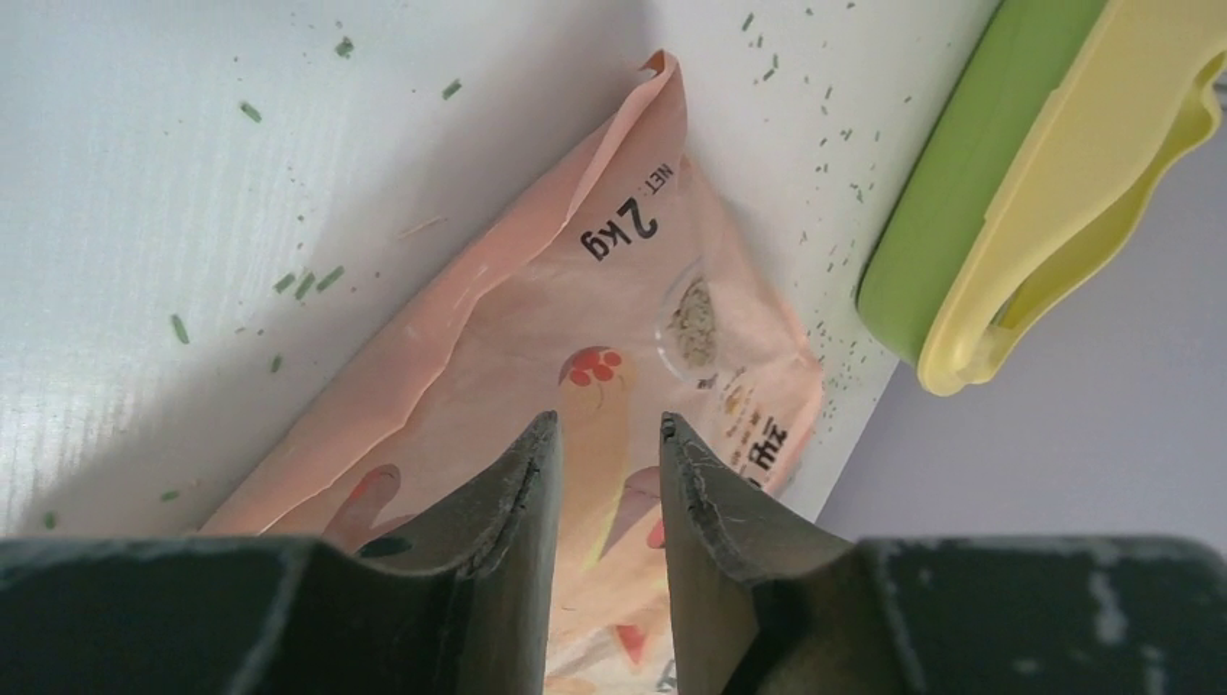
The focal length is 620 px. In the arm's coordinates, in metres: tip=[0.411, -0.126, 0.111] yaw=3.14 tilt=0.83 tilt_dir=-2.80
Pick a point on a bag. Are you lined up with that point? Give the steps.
Bag: pixel (602, 317)
Spot straight below the gripper: (395, 282)
Offset right in the image ≈ 0.063 m
Offset up in the image ≈ -0.029 m
Image right, in the arm's axes = (cos(yaw), sin(yaw)) = (cos(3.14), sin(3.14)) = (-1.000, 0.002)
Image up, in the arm's axes = (-sin(yaw), cos(yaw)) = (-0.002, -1.000)
Move = offset right × image right + offset up × image up = 0.063 × (-1.000, 0.002) + (-0.029) × (-0.002, -1.000) = (-0.063, 0.029) m
Target = tip + move = (0.411, -0.126) + (-0.063, 0.029) = (0.348, -0.097) m
Distance to move = √((-0.063)² + 0.029²) = 0.069 m
Lined up (within 0.02 m)? 0.069 ≥ 0.02, so no
